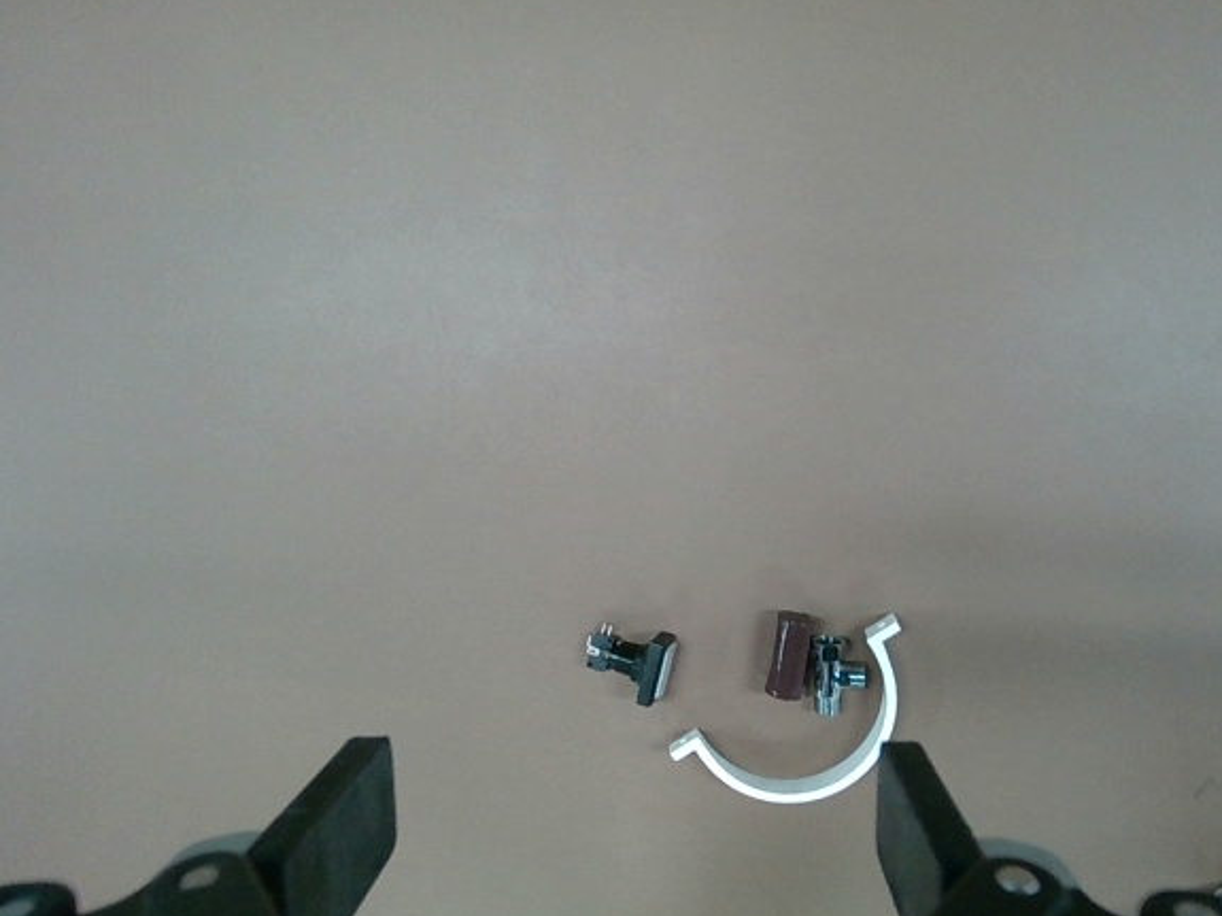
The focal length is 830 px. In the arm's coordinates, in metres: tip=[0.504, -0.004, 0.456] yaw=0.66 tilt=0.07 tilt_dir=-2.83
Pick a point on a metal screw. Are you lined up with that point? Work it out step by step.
Metal screw: pixel (1197, 914)
Spot straight below the gripper: (716, 520)
Offset right in the picture ≈ 0.075 m
Offset up in the picture ≈ 0.014 m, after correcting for the viewing angle (in raw pixels, the point is below the landing spot)
Picture right, in the arm's axes = (cos(yaw), sin(yaw)) = (cos(0.66), sin(0.66)) = (0.790, 0.613)
Picture up, in the arm's axes = (-sin(yaw), cos(yaw)) = (-0.613, 0.790)
Move = offset right × picture right + offset up × picture up = 0.075 × (0.790, 0.613) + 0.014 × (-0.613, 0.790) = (0.051, 0.057) m
New position = tip + move = (0.504, -0.004) + (0.051, 0.057) = (0.555, 0.053) m
Length of the move = √(0.051² + 0.057²) = 0.076 m
Lined up (within 0.02 m)? 0.076 ≥ 0.02, so no
